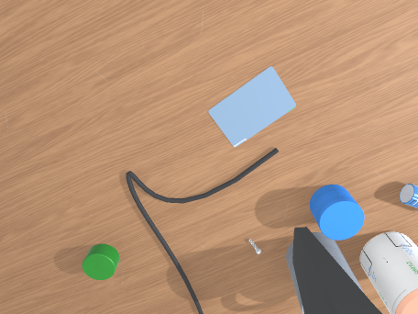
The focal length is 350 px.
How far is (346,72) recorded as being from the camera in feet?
1.228

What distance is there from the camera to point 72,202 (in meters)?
0.437

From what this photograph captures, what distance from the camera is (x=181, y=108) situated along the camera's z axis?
39.3 cm

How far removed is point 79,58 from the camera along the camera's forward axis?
37.6cm

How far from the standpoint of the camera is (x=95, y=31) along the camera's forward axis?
36.7 cm

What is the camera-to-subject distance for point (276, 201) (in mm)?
431

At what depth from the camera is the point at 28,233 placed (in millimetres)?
453

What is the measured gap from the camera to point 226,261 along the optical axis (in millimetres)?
465

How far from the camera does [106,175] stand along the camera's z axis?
423 millimetres
